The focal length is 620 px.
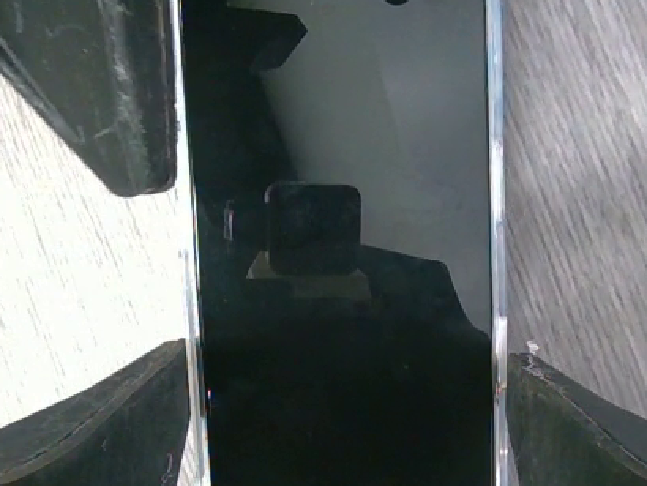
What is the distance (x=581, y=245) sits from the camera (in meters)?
0.16

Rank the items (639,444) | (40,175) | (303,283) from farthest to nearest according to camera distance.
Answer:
(40,175), (303,283), (639,444)

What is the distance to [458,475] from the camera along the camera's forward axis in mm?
142

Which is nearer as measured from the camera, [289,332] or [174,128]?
[174,128]

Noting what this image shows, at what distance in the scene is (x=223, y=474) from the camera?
0.14 meters

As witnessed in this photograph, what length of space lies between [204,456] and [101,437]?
4.9 cm

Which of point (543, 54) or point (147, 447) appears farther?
point (543, 54)

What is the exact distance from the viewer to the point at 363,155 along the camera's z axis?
13.9cm

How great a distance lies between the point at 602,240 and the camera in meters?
0.16

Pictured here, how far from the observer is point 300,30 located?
0.14 meters

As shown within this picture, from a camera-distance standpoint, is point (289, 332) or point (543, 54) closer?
point (289, 332)

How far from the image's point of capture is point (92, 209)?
19.6 centimetres

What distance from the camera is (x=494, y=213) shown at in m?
0.14

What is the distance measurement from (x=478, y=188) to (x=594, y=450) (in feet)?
0.22

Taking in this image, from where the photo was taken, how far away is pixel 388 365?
14.1 cm

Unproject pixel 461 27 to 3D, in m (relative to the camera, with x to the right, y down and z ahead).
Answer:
(0.031, -0.047, 0.139)

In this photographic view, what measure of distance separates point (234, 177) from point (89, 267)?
0.08 m

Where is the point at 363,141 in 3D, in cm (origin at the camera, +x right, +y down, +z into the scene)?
(0.9, -2.2, 13.9)

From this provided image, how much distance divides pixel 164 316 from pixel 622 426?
136 mm

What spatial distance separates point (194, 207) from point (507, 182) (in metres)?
0.08

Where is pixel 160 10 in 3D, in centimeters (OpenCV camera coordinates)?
(-2.2, -3.1, 8.6)

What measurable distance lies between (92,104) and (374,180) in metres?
0.06

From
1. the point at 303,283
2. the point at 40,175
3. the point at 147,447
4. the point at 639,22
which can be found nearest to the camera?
the point at 147,447
